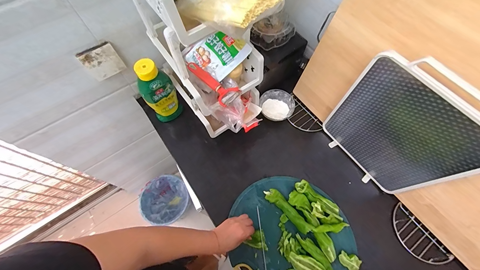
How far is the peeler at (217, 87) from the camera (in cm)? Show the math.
Edge pixels: (186, 66), (226, 105)
Real size ~ 14.8 cm
Apparent size = sqrt((226 - 186)**2 + (105 - 66)**2) = 56 px
Focal length ~ 210 px
Depth = focal length * real size / apparent size = 210 * 14.8 / 56 = 55.5 cm
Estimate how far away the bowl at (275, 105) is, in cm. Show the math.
Edge pixels: (259, 105), (295, 105)
Real size ~ 12.8 cm
Apparent size = 295 - 259 = 36 px
Depth = focal length * real size / apparent size = 210 * 12.8 / 36 = 74.7 cm
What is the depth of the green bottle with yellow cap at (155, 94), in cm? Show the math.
Edge pixels: (137, 60), (176, 118)
Real size ~ 21.1 cm
Apparent size = sqrt((176 - 137)**2 + (118 - 60)**2) = 70 px
Depth = focal length * real size / apparent size = 210 * 21.1 / 70 = 63.3 cm
